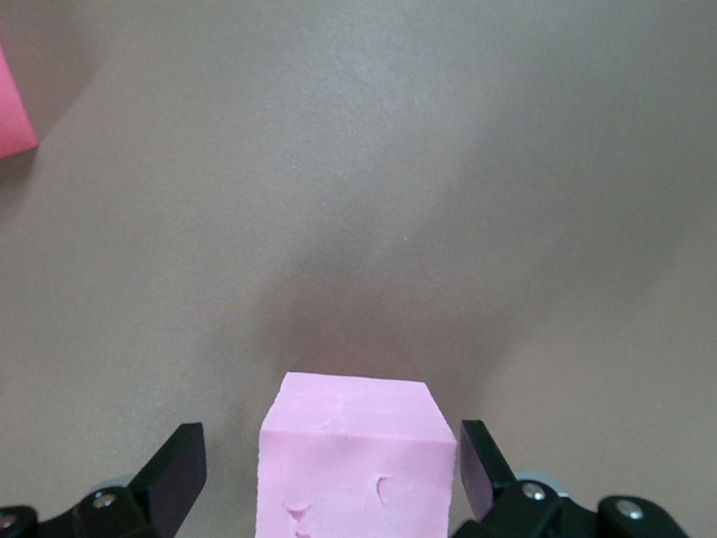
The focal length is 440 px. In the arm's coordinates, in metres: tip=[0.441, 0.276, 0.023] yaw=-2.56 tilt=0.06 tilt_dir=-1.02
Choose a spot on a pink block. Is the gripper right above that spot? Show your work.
Pink block: at (356, 460)
Going straight down, the gripper lands at: (332, 428)
Offset right in the picture ≈ 0.009 m
Offset up in the picture ≈ 0.003 m
Picture right, in the arm's axes = (cos(yaw), sin(yaw)) = (cos(-2.56), sin(-2.56)) = (-0.836, -0.549)
Picture up, in the arm's axes = (-sin(yaw), cos(yaw)) = (0.549, -0.836)
Move = offset right × picture right + offset up × picture up = 0.009 × (-0.836, -0.549) + 0.003 × (0.549, -0.836) = (-0.006, -0.007) m
Goal = tip + move = (0.441, 0.276) + (-0.006, -0.007) = (0.435, 0.269) m
Distance to move = √((-0.006)² + (-0.007)²) = 0.009 m
Lined up (within 0.02 m)? 0.009 < 0.02, so yes
